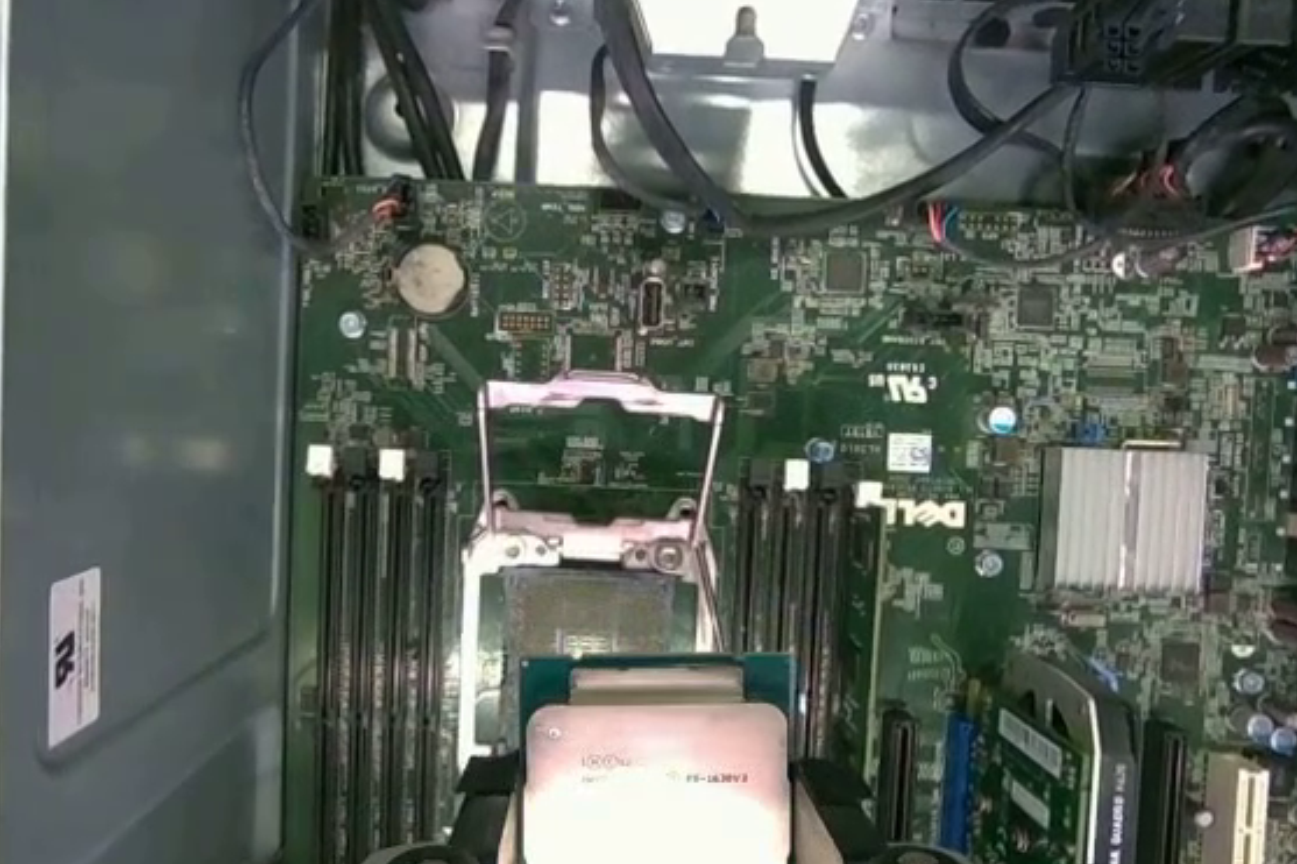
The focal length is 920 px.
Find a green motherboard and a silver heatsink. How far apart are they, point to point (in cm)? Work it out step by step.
Green motherboard: pixel (897, 383), depth ~ 28.2 cm
Silver heatsink: pixel (1125, 511), depth ~ 27.3 cm
Difference across the image ~ 7.7 cm
Depth difference = 28.2 - 27.3 = 0.9 cm
Total distance = sqrt(difference across the image**2 + depth difference**2) = sqrt(7.7**2 + 0.9**2) = 7.8 cm
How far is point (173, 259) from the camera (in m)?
0.20
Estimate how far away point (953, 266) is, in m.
0.28
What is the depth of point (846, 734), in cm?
27.0
